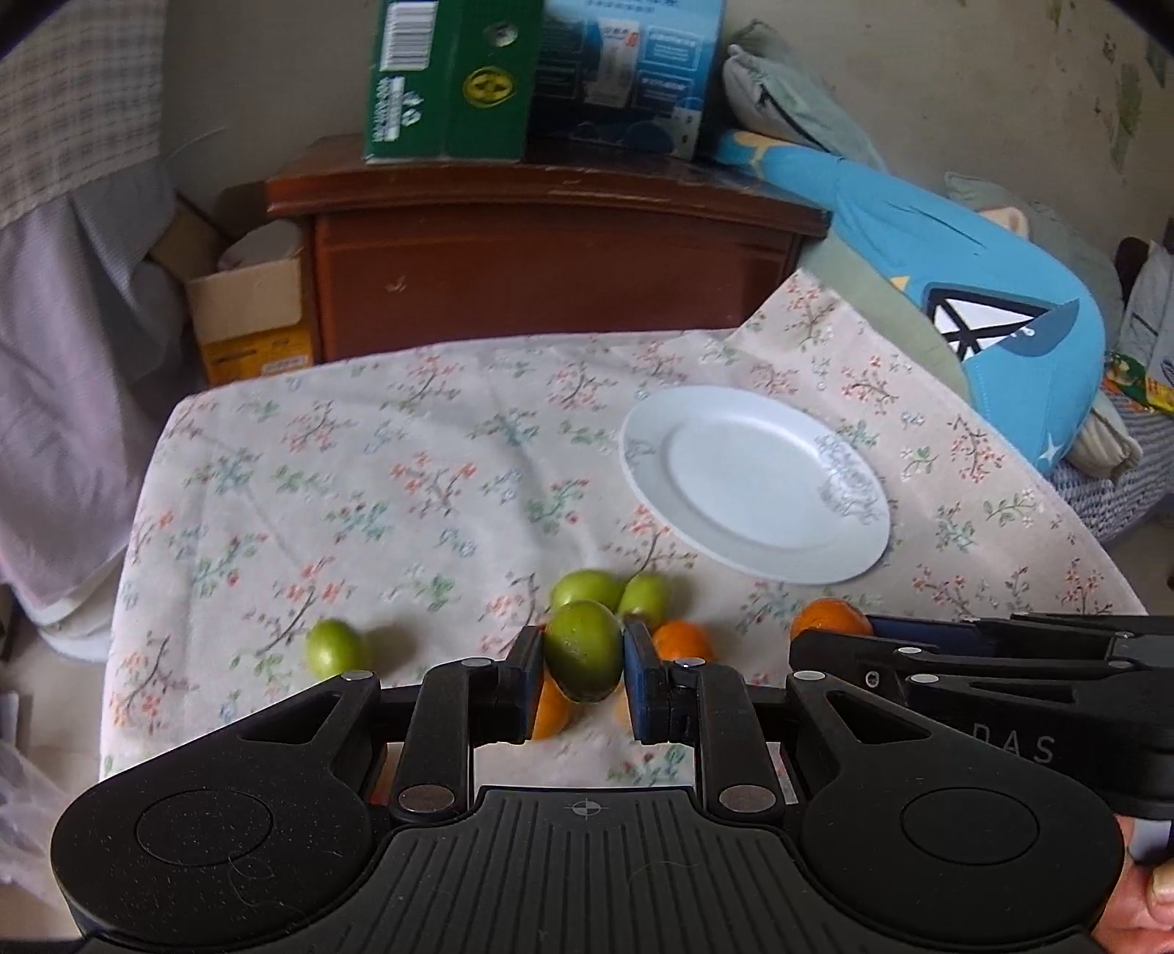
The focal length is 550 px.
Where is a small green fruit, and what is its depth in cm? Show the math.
Location: (585, 584)
Opposite edges: (552, 590), (622, 590)
Apparent size = 622 - 552 = 70 px
Physical size: about 3.5 cm
Distance from the camera = focal length * physical size / apparent size = 550 * 3.5 / 70 = 27.5 cm
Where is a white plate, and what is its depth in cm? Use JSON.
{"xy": [748, 478], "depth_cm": 37.5}
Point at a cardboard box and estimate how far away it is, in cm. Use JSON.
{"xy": [454, 64], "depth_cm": 27.0}
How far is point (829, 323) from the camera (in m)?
0.470
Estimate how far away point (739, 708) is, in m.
0.084
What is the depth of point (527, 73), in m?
0.288
